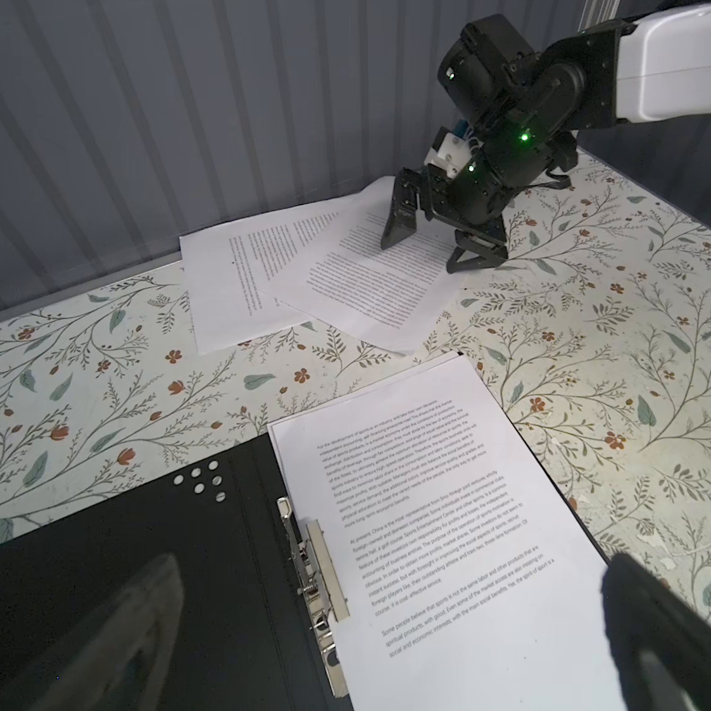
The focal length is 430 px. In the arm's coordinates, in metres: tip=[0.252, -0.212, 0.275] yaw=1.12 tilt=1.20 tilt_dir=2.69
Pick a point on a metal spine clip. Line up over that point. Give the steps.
Metal spine clip: pixel (320, 589)
Where the gripper would land: (387, 693)
Offset right in the picture ≈ -0.051 m
Offset up in the picture ≈ 0.059 m
Picture right, in the arm's axes = (cos(yaw), sin(yaw)) = (cos(1.12), sin(1.12)) = (0.436, 0.900)
Picture up, in the arm's axes = (-sin(yaw), cos(yaw)) = (-0.900, 0.436)
Move = offset right · picture right + offset up · picture up = -0.051 · (0.436, 0.900) + 0.059 · (-0.900, 0.436) = (-0.075, -0.020) m
Goal = tip + move = (0.252, -0.212) + (-0.075, -0.020) = (0.177, -0.232) m
Length of the move = √((-0.075)² + (-0.020)²) = 0.078 m
Lined up already (within 0.02 m)? 0.078 ≥ 0.02, so no
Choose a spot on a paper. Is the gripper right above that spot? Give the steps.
Paper: pixel (463, 552)
Where the gripper would land: (387, 693)
Offset right in the picture ≈ 0.061 m
Offset up in the picture ≈ 0.083 m
Picture right, in the arm's axes = (cos(yaw), sin(yaw)) = (cos(1.12), sin(1.12)) = (0.436, 0.900)
Picture up, in the arm's axes = (-sin(yaw), cos(yaw)) = (-0.900, 0.436)
Move = offset right · picture right + offset up · picture up = 0.061 · (0.436, 0.900) + 0.083 · (-0.900, 0.436) = (-0.048, 0.091) m
Goal = tip + move = (0.252, -0.212) + (-0.048, 0.091) = (0.204, -0.121) m
Length of the move = √((-0.048)² + 0.091²) = 0.103 m
Lined up (within 0.02 m)? 0.103 ≥ 0.02, so no
